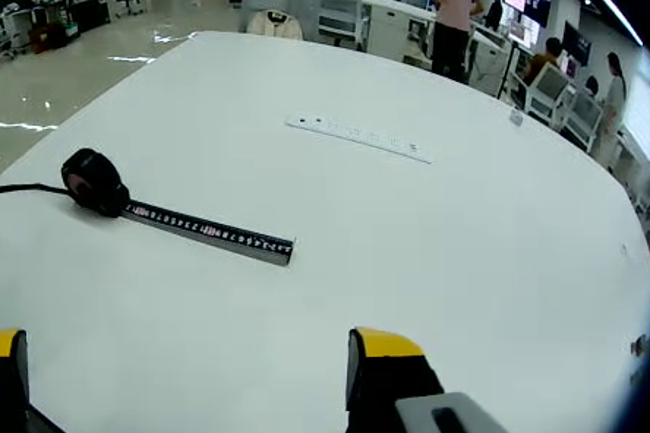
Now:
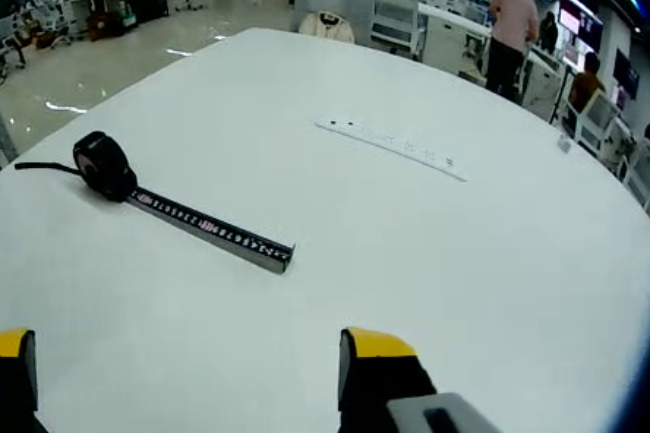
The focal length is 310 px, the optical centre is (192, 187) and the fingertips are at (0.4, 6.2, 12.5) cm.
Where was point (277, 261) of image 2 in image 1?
[281, 255]
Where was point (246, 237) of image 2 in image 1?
[249, 237]
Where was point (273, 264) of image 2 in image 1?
[277, 258]
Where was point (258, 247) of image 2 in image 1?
[261, 245]
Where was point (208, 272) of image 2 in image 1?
[214, 274]
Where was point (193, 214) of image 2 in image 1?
[194, 221]
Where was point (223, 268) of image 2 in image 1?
[228, 269]
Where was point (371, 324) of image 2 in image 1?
[376, 323]
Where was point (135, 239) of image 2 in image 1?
[134, 250]
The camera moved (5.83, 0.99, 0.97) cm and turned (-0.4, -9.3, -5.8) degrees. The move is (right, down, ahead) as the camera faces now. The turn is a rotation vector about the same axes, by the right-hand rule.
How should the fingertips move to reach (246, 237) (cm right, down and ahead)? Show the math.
In image 1: (249, 237)
Lens distortion: small
With the camera's turn undone = (249, 237) rotated by (0.4, 9.3, 5.8) degrees = (297, 245)
Disparity in x = 297 - 246 = 51 px
Pixels from centre = 297 - 192 = 105 px
Depth = (focal length · move right - pixels from centre · move ahead) / disparity = (310 · 5.83 - 105 · 0.97) / 51 = (1807.3 - 101.85) / 51 = 1705.45 / 51 = 33.4 cm
Right of the camera ≈ 6.0 cm
Down from the camera ≈ 5.5 cm
From the fingertips = (right, down, depth) - fingertips = (6.0, 5.5, 33.4) - (0.4, 6.2, 12.5) = (5.6, -0.7, 20.9) cm
Would the fingertips close on that exact spot? no
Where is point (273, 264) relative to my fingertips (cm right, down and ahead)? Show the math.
In image 1: (277, 258)
Lens distortion: small
With the camera's turn undone = (277, 258) rotated by (0.4, 9.3, 5.8) degrees = (326, 271)
Disparity in x = 326 - 273 = 53 px
Pixels from centre = 326 - 192 = 134 px
Depth = (focal length · move right - pixels from centre · move ahead) / disparity = (310 · 5.83 - 134 · 0.97) / 53 = (1807.3 - 129.98) / 53 = 1677.32 / 53 = 31.6 cm
Right of the camera ≈ 8.6 cm
Down from the camera ≈ 8.2 cm
From the fingertips = (right, down, depth) - fingertips = (8.6, 8.2, 31.6) - (0.4, 6.2, 12.5) = (8.2, 2.0, 19.1) cm
Would the fingertips close on that exact spot? no
